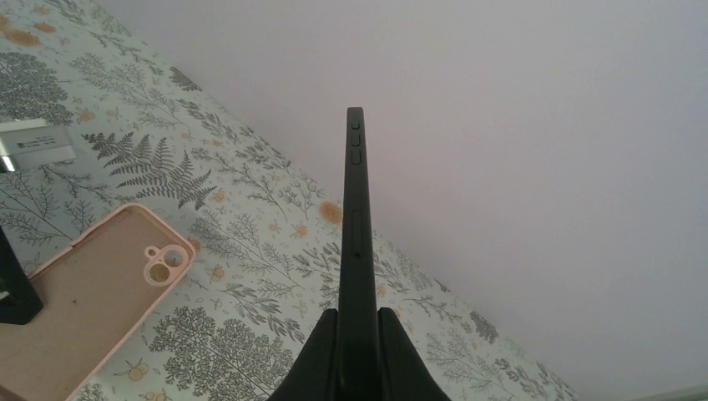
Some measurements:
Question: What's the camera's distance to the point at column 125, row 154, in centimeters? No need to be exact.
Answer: 43 centimeters.

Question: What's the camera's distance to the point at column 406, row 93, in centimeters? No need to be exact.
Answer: 44 centimeters.

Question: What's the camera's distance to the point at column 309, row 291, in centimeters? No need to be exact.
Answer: 44 centimeters.

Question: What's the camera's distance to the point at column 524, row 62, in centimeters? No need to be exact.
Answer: 37 centimeters.

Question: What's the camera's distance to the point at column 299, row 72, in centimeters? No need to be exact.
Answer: 48 centimeters.

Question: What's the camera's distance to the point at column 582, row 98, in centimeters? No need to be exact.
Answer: 37 centimeters.

